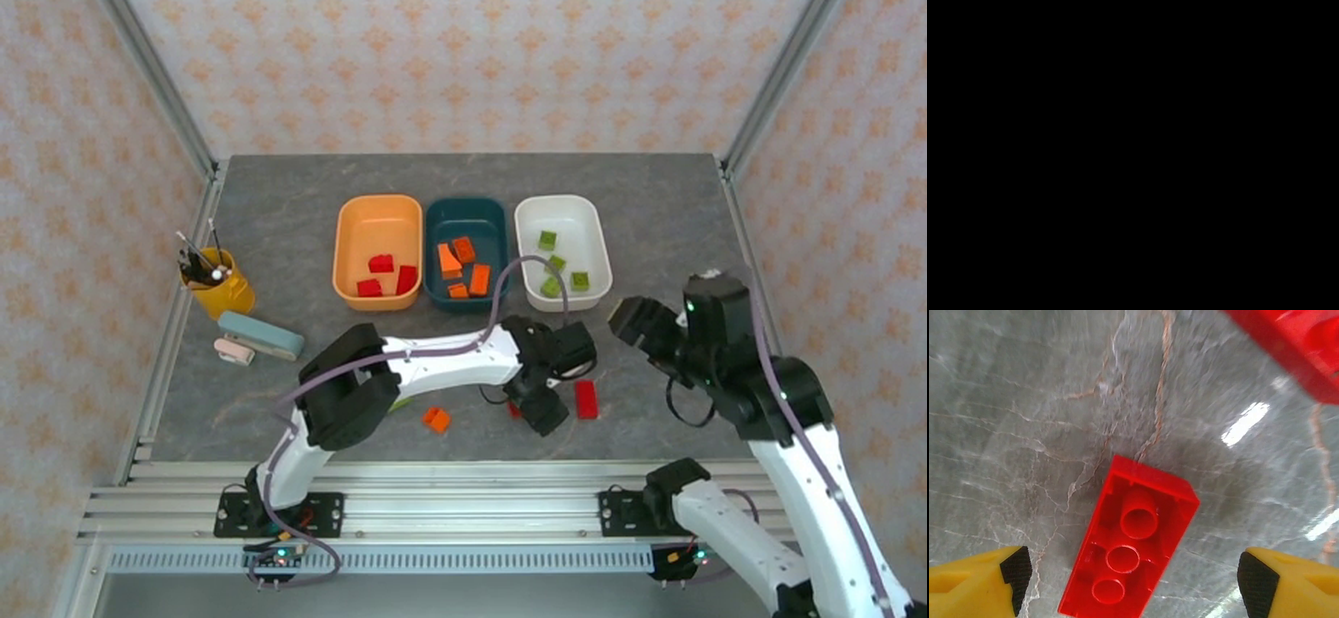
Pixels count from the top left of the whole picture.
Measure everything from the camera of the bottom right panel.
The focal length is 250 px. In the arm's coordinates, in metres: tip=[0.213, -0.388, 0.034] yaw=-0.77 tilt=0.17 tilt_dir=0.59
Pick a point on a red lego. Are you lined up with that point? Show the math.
Red lego: at (1131, 550)
Going straight down, the gripper lands at: (1134, 558)
Offset right in the image ~ -0.001 m
Offset up in the image ~ 0.003 m
Image right, in the arm's axes = (cos(yaw), sin(yaw)) = (cos(-0.77), sin(-0.77)) = (0.718, -0.696)
Image up, in the arm's axes = (-sin(yaw), cos(yaw)) = (0.696, 0.718)
Move = offset right * image right + offset up * image up = -0.001 * (0.718, -0.696) + 0.003 * (0.696, 0.718) = (0.001, 0.003) m
Goal = tip + move = (0.213, -0.388) + (0.001, 0.003) = (0.214, -0.385) m
Length of the move = sqrt(0.001**2 + 0.003**2) = 0.003 m
Lined up (within 0.02 m)? 0.003 < 0.02, so yes
